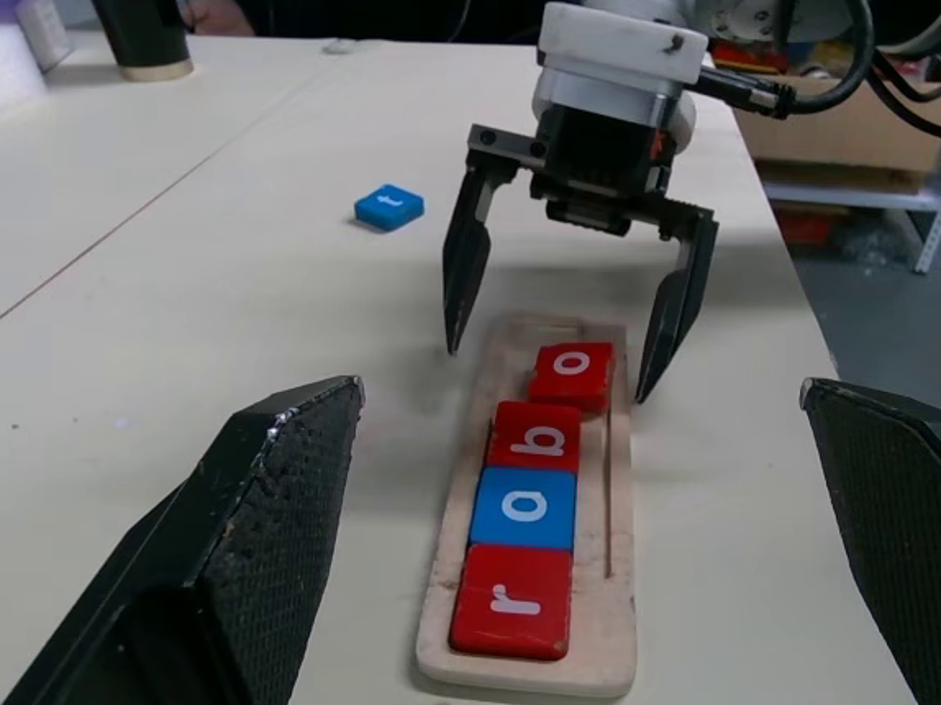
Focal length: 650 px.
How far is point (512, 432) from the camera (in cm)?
24.4
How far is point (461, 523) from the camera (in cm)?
22.0
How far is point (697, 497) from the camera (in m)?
0.238
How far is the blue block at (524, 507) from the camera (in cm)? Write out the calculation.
Real size: about 3.3 cm
Opposite edges: (476, 504), (574, 511)
Size in the image = sqrt((574 - 476)^2 + (511 - 504)^2) = 98 px
Depth = focal length * real size / size in the image = 650 * 3.3 / 98 = 21.9 cm
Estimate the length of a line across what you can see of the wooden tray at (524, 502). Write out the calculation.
Real size: about 6.5 cm
Opposite edges: (448, 495), (632, 513)
Size in the image = sqrt((632 - 448)^2 + (513 - 495)^2) = 185 px
